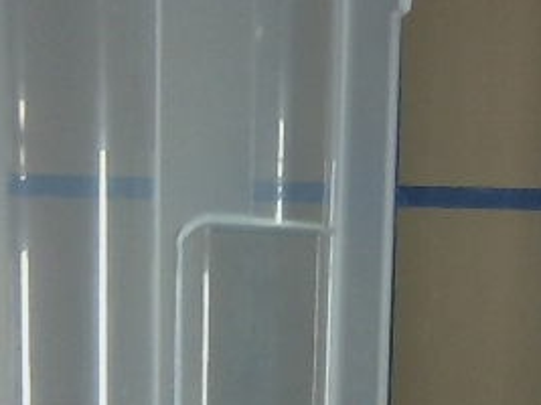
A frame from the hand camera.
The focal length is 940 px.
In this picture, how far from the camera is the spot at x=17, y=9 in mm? approx. 427 millimetres
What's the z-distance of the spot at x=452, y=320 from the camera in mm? approx. 427 millimetres
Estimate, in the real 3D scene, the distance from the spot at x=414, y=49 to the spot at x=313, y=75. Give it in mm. approx. 46 millimetres
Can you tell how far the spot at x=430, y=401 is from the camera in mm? approx. 433 millimetres
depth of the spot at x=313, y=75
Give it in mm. approx. 418 millimetres
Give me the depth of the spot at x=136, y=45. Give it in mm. approx. 424 millimetres
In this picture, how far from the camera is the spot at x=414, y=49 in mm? approx. 413 millimetres
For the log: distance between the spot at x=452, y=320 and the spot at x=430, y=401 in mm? approx. 40 millimetres
